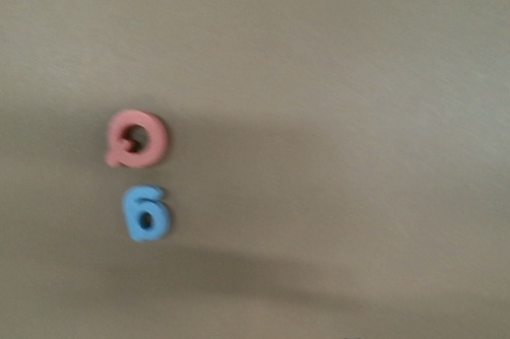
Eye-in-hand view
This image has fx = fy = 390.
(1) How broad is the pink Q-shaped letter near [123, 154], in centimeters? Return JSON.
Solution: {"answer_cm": 3.5}
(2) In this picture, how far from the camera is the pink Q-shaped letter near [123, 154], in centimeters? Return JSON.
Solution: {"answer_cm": 22.7}
